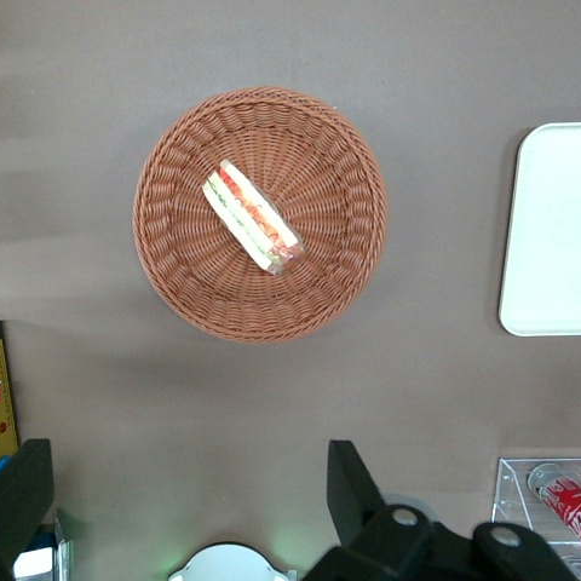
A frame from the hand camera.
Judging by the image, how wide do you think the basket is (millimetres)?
292 mm

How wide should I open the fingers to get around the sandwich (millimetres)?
52 mm

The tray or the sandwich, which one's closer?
the sandwich

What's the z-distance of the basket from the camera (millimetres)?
595 mm

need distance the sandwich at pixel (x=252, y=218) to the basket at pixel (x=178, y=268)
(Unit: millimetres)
136 mm

